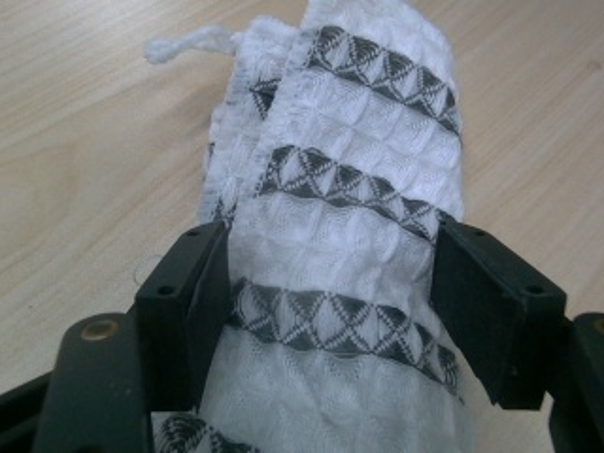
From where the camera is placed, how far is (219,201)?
9.9 cm

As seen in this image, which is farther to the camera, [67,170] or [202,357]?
[67,170]

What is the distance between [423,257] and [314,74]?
0.058m

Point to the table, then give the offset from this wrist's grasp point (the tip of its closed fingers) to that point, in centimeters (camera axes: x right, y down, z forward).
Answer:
(34, 142), offset (-9.9, -3.6, 2.4)

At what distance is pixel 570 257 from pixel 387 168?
7.3 cm

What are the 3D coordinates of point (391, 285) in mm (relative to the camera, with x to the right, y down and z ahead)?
(21, 14, 97)

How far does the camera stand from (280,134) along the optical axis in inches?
4.27

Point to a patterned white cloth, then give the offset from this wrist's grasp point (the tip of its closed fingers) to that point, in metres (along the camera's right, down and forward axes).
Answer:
(346,218), offset (0.004, -0.010, -0.012)

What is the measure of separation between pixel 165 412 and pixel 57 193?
0.307 feet

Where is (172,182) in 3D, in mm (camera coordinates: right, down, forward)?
(-43, -15, 136)

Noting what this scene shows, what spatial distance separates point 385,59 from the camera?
0.118m

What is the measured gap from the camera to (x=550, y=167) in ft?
0.488

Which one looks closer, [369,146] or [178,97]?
[369,146]

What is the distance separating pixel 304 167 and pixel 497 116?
0.093 metres

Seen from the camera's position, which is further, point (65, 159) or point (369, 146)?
point (65, 159)

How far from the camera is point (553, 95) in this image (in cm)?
16.3

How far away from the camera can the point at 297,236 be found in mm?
100

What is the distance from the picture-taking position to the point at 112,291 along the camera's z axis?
0.120 metres

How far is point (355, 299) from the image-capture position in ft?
0.305
